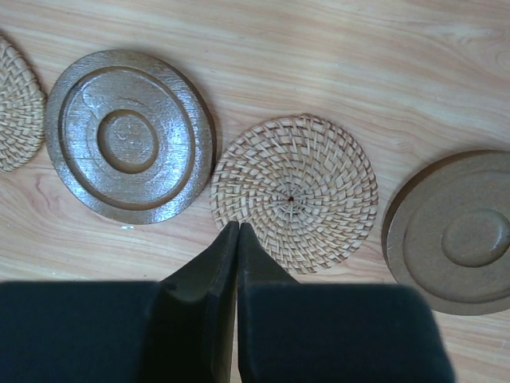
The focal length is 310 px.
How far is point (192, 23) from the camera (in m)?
0.177
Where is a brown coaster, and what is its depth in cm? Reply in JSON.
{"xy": [447, 225], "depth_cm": 19.0}
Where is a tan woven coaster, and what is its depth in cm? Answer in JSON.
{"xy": [295, 177], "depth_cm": 19.4}
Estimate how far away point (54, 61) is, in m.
0.192
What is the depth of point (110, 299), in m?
0.032
